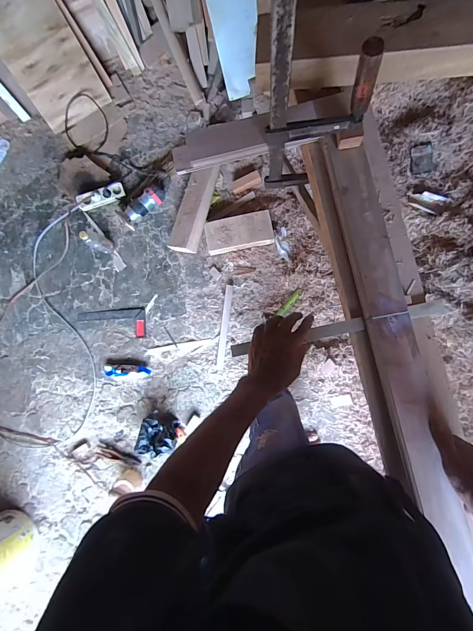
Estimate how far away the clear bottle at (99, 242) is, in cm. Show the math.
Endpoints: (79, 233), (114, 250)
True size: about 15.9 cm
Size in the image = sqrt((114 - 79)^2 + (250 - 233)^2) = 39 px
Focal length: about 320 px
Distance from the camera = focal length * true size / size in the image = 320 * 15.9 / 39 = 130.5 cm
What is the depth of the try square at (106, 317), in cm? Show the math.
Endpoints: (77, 321), (145, 321)
True size: about 29.1 cm
Size in the image = 145 - 77 = 68 px
Distance from the camera = focal length * true size / size in the image = 320 * 29.1 / 68 = 136.9 cm
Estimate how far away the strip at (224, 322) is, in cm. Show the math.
Endpoints: (229, 284), (219, 370)
True size: about 35.2 cm
Size in the image = sqrt((229 - 219)^2 + (370 - 284)^2) = 87 px
Distance from the camera = focal length * true size / size in the image = 320 * 35.2 / 87 = 129.5 cm
